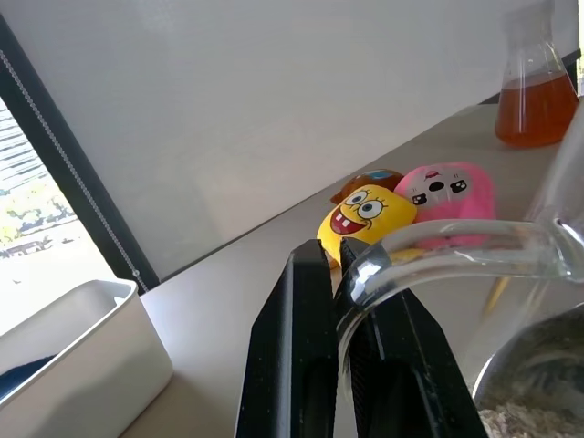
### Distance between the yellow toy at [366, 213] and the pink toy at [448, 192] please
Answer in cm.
~7.7 cm

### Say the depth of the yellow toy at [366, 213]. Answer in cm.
~33.6 cm

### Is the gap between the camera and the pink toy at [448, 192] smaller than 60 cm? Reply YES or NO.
YES

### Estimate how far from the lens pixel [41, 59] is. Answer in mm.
~510 mm

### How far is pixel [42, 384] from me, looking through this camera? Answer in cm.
~21.1 cm

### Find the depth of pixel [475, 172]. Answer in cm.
~33.8 cm

